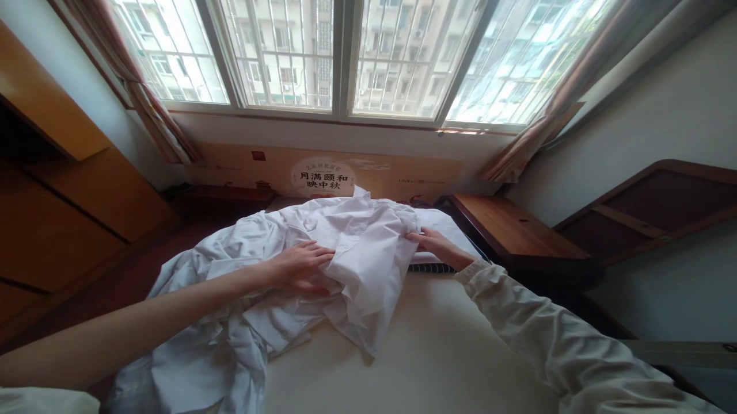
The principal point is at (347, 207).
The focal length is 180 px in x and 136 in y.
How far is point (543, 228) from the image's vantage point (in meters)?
1.122

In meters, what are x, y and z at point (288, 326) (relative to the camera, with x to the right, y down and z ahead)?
(-0.106, 0.285, 0.328)

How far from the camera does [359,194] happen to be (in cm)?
67.0

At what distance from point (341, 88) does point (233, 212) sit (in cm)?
134.4

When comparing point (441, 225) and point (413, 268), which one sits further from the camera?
point (441, 225)

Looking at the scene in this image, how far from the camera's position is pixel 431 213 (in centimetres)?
67.4

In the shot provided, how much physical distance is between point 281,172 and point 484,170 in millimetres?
1581

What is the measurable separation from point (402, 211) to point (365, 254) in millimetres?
220

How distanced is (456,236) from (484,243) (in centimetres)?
65.2

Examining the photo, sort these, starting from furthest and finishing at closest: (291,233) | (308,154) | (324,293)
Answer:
(308,154), (291,233), (324,293)

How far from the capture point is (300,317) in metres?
0.340

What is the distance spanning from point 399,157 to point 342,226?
1.162m

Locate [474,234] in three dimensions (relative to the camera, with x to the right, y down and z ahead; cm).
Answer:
(74.6, 21.3, 106.6)

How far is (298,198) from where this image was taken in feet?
5.604

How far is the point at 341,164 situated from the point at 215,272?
1.222m

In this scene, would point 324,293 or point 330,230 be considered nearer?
point 324,293

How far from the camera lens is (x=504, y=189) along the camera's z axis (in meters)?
1.442

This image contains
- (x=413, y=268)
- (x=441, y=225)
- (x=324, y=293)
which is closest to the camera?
(x=324, y=293)

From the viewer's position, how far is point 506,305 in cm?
29.5

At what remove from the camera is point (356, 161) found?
135.1cm

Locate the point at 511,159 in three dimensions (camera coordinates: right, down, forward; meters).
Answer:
(1.153, -0.445, 1.278)

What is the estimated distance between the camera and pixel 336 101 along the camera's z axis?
3.739 feet
